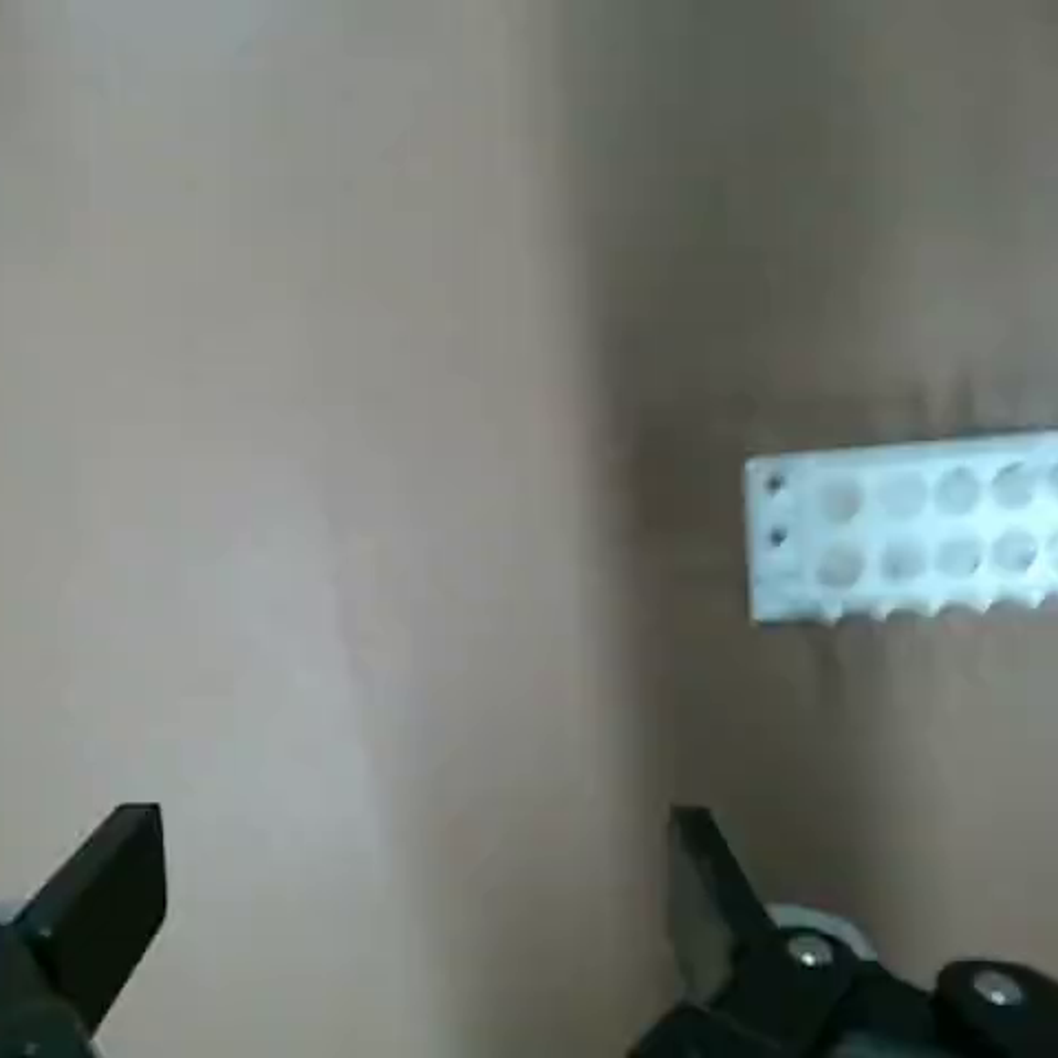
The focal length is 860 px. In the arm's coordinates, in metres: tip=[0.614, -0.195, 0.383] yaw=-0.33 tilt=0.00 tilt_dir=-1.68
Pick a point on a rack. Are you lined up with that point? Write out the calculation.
Rack: pixel (959, 523)
Where the gripper would land: (463, 543)
Gap right in the picture: about 0.254 m
Gap up in the picture: about 0.023 m
Picture right, in the arm's axes = (cos(yaw), sin(yaw)) = (cos(-0.33), sin(-0.33)) = (0.946, -0.324)
Picture up, in the arm's axes = (-sin(yaw), cos(yaw)) = (0.324, 0.946)
Move = gap right * picture right + gap up * picture up = 0.254 * (0.946, -0.324) + 0.023 * (0.324, 0.946) = (0.248, -0.061) m
New position = tip + move = (0.614, -0.195) + (0.248, -0.061) = (0.862, -0.256) m
Length of the move = sqrt(0.248^2 + (-0.061)^2) = 0.255 m
Lined up (within 0.02 m)? 0.255 >= 0.02, so no
